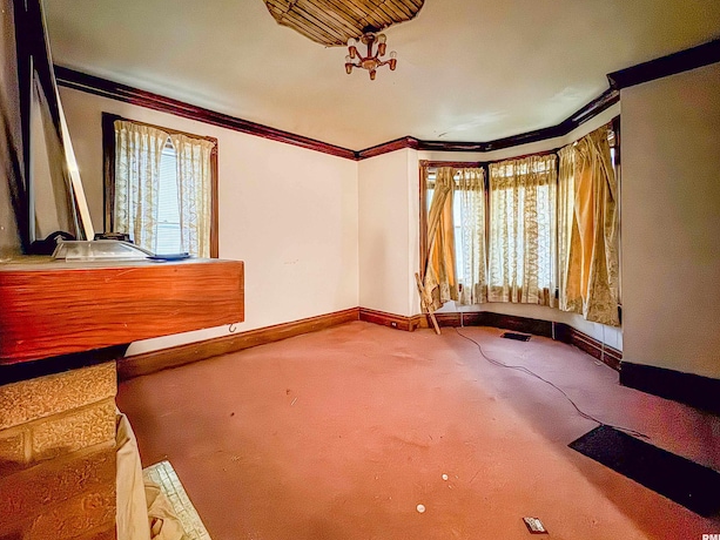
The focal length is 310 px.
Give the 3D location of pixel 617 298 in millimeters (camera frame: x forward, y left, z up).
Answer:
(2769, -2305, -255)

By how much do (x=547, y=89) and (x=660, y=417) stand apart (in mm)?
2723

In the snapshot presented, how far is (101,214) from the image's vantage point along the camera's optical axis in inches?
103

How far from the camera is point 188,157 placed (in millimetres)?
3007

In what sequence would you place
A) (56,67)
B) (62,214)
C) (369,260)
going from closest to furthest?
1. (62,214)
2. (56,67)
3. (369,260)

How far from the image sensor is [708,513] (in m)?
1.32

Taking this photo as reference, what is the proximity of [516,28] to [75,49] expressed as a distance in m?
3.02

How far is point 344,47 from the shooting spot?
85.8 inches

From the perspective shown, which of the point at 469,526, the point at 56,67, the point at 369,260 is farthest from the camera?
the point at 369,260

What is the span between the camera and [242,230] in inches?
137

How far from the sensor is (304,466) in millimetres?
1654

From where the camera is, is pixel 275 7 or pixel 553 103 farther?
pixel 553 103

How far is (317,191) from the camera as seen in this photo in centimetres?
420

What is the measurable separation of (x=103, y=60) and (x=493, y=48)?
9.39ft

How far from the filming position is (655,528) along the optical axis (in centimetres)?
127

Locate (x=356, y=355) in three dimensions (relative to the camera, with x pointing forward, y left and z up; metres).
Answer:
(3.32, 0.03, -0.90)

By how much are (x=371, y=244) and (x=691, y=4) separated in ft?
11.6

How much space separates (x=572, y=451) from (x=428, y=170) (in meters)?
3.46

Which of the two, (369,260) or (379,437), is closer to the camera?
(379,437)

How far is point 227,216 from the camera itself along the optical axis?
131 inches

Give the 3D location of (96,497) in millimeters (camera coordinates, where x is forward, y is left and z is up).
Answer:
(506, 416, -359)

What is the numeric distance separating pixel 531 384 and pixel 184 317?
283 centimetres

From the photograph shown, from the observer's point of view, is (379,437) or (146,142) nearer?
(379,437)
